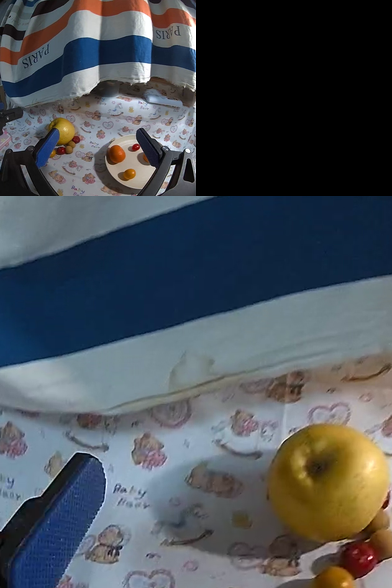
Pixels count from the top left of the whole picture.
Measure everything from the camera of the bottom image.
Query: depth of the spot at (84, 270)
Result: 20.7 centimeters
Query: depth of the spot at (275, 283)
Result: 19.5 centimeters
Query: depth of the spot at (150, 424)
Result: 31.8 centimeters
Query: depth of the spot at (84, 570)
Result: 25.8 centimeters
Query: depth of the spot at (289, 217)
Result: 17.8 centimeters
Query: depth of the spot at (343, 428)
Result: 24.7 centimeters
